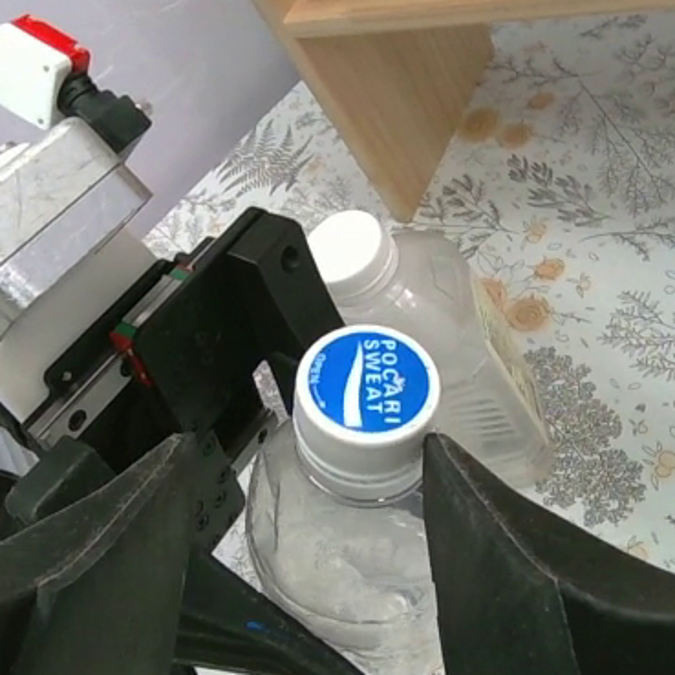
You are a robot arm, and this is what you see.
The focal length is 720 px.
How far is the slim bottle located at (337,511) from the fingertips along the camera's axes (x right, y down, z forward)? Express x, y, z in cm as the signed offset from the fingertips to it.

(0.7, 1.7, 2.0)

